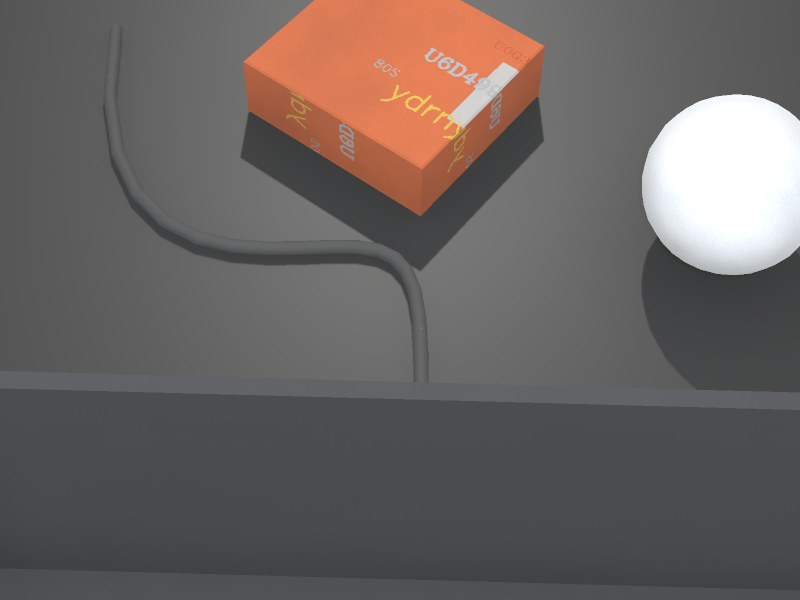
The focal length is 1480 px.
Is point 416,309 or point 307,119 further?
point 307,119

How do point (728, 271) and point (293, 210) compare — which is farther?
point (293, 210)

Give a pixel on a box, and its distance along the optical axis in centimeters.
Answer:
(395, 88), 58.0 centimeters

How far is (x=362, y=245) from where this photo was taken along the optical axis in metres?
0.57

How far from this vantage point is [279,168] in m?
0.59

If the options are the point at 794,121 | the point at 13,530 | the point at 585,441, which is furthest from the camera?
the point at 794,121

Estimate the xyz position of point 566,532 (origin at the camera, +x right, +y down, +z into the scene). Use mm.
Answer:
(52, 72, 460)

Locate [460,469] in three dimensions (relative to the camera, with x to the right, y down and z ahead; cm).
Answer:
(1.7, 4.9, 42.8)

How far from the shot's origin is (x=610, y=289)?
0.56 meters

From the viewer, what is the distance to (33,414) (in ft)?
1.34

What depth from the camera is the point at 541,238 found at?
57.7cm

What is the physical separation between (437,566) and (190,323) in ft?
0.45

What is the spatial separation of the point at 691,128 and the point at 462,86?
9.7 cm

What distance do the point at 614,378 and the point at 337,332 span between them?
4.07 inches

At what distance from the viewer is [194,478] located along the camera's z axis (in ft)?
1.43

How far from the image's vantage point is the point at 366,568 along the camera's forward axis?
486 millimetres

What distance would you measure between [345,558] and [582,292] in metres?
0.15

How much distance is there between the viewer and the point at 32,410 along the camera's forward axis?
0.41 m
